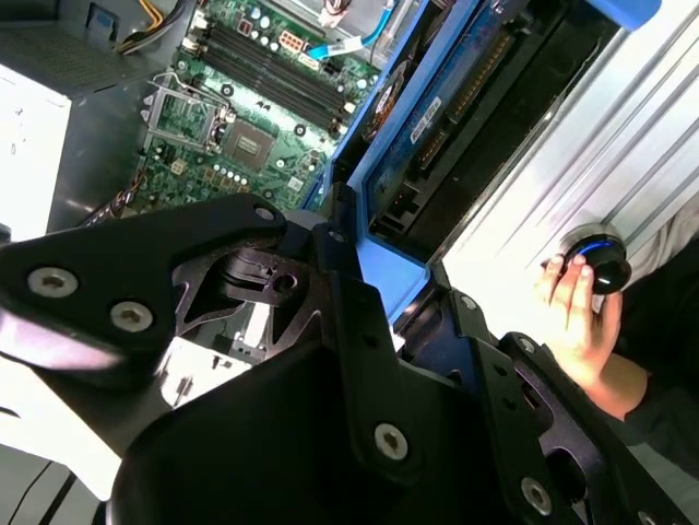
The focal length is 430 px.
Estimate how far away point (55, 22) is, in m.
0.356
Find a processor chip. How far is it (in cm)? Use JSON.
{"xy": [248, 144], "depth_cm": 42.2}
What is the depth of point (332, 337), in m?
0.083
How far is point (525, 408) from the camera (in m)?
0.089
